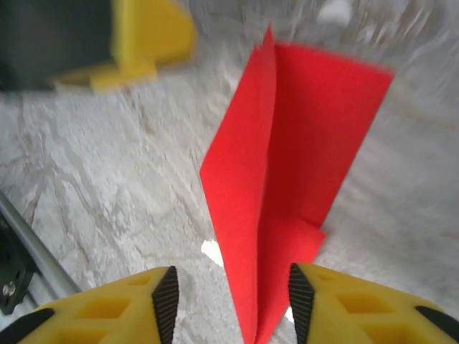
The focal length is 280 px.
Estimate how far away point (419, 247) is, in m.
0.139
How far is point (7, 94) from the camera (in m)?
0.101
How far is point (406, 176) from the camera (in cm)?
14.5
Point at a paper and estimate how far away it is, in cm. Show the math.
Location: (244, 180)
Opposite edges: (228, 282), (326, 52)
Span in the image = sqrt((326 - 228)^2 + (282 - 52)^2) = 250 px
Physical span ≈ 16.1 cm
Depth = focal length * physical span / span in the image = 280 * 16.1 / 250 = 18.0 cm
